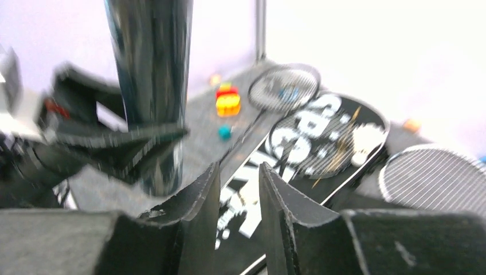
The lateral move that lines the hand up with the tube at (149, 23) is 2.6 inches to the left.
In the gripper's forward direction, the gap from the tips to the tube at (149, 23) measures 3.7 inches.
